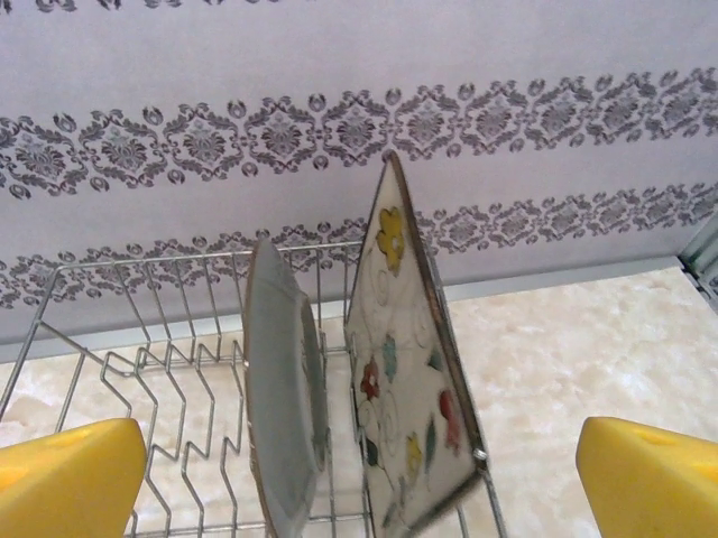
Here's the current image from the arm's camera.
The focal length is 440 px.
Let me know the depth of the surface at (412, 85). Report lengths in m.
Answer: 0.335 metres
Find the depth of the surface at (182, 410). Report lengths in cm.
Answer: 41.5 centimetres
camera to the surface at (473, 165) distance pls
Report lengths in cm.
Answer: 40.8 centimetres
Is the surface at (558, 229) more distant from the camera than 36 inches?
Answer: no
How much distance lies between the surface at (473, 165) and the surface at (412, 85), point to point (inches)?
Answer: 4.2 inches
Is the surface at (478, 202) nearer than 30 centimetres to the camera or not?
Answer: no
